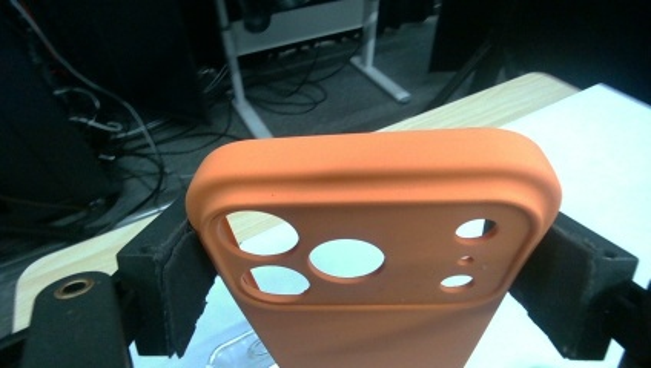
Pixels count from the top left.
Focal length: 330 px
Prompt: the camera and the surface at (598, 175) more than 30 cm apart?
Response: yes

Prompt: Check: the surface at (567, 177) nearer than 80 cm to camera?
Response: yes

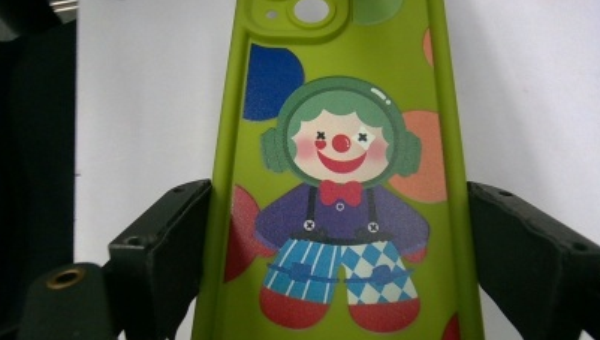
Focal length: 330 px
Prompt: the camera and the surface at (216, 164) more than 4 cm apart?
Response: yes

Prompt: Check: the surface at (537, 282) nearer than 10 cm to camera?
Response: yes

